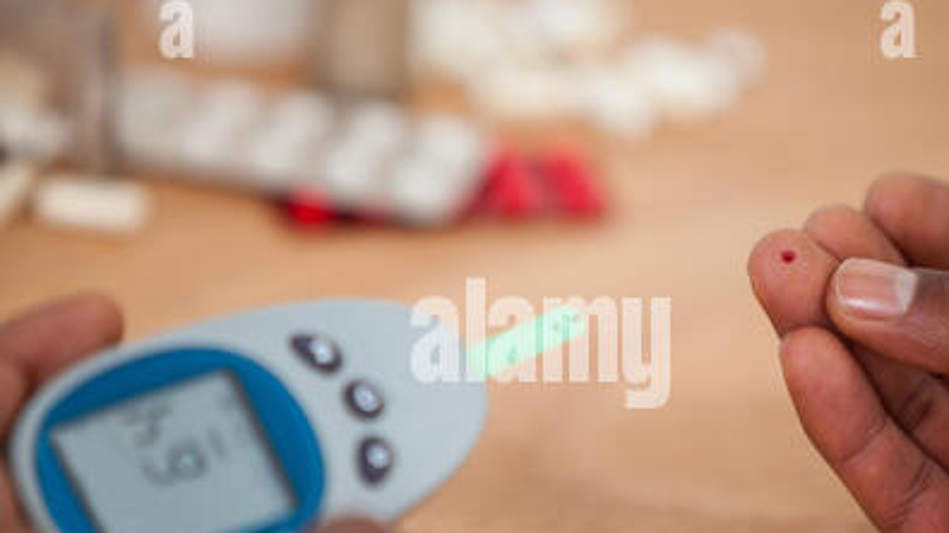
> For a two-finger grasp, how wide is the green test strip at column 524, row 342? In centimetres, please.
0.7
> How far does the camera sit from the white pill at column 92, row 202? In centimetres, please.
42.4
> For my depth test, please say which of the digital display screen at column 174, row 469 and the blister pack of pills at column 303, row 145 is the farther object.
blister pack of pills
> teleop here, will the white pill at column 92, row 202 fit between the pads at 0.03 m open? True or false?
true
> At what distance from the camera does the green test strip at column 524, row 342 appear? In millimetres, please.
396
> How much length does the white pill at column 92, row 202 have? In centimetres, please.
2.4
